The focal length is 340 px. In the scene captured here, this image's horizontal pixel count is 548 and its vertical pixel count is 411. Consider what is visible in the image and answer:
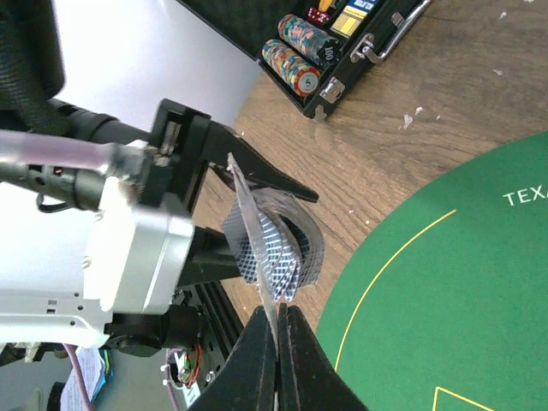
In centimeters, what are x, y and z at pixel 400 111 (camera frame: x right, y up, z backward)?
(14.0, 10.2, -36.3)

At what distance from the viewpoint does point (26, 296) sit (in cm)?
37.1

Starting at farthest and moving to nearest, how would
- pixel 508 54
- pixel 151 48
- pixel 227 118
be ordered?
pixel 227 118, pixel 151 48, pixel 508 54

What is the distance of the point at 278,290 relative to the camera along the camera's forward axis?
0.154 metres

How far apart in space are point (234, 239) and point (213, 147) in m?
0.051

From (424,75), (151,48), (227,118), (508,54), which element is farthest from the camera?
(227,118)

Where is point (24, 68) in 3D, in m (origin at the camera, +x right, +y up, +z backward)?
(-0.109, 0.061, -0.146)

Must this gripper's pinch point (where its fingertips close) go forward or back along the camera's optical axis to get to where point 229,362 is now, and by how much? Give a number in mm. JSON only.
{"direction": "back", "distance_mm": 32}

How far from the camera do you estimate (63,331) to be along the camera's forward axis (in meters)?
0.377

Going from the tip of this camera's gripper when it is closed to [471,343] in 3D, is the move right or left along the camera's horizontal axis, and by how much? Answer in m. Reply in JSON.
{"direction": "right", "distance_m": 0.150}

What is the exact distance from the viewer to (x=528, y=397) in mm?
221

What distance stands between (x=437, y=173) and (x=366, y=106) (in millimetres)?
133

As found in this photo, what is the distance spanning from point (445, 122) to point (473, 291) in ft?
0.523

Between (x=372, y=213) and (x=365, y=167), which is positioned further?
(x=365, y=167)

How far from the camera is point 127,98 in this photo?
0.601 metres

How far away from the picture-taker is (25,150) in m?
0.103

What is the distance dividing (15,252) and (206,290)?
41.7cm

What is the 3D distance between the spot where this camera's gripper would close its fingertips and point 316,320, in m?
0.292

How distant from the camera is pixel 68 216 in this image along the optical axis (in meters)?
0.654

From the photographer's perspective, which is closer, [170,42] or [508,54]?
[508,54]

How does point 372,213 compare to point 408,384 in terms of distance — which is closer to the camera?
point 408,384

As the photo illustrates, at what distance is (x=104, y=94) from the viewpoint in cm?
58.2

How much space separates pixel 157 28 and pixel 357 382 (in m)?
0.599

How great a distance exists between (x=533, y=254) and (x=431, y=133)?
0.143 meters

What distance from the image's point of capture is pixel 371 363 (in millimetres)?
306

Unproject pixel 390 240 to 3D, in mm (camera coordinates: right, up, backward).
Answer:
(116, -34, -327)

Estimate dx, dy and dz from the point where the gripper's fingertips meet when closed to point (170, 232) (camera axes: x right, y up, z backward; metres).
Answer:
(-0.038, 0.025, -0.024)
